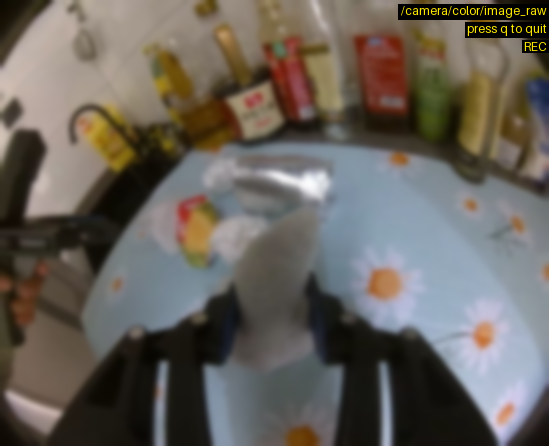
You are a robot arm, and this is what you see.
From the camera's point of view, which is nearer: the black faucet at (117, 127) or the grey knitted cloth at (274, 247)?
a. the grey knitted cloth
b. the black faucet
a
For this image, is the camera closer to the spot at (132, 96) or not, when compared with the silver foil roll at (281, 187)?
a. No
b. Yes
a
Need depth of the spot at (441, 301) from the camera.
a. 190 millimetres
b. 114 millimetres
b
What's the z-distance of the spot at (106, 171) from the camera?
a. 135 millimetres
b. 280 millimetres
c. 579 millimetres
c
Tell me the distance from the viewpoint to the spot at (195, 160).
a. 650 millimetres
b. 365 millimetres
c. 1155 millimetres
b
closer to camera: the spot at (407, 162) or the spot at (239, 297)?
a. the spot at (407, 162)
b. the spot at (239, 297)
b
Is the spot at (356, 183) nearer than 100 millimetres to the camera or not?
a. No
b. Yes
a
